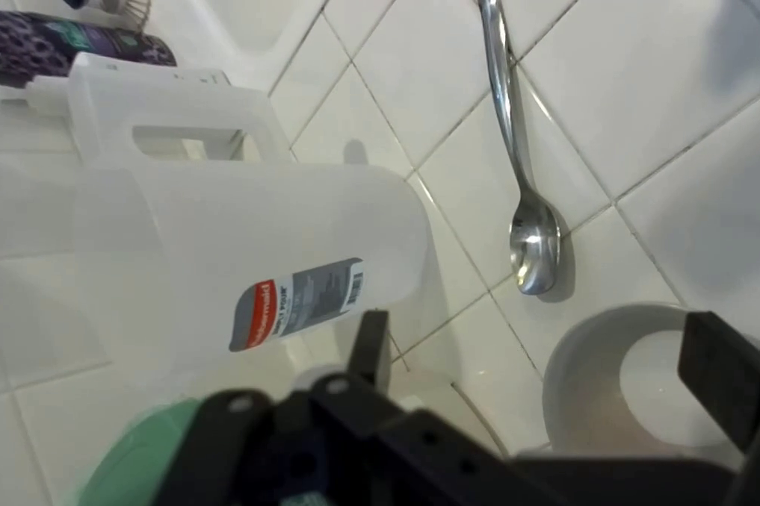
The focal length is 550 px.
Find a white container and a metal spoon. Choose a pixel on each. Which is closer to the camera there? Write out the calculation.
White container: pixel (239, 251), depth: about 30.0 cm
Metal spoon: pixel (534, 228), depth: about 34.5 cm
Comparison: 30.0 < 34.5
Answer: white container
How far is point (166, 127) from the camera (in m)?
0.34
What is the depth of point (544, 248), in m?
0.34
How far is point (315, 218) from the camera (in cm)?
35.0
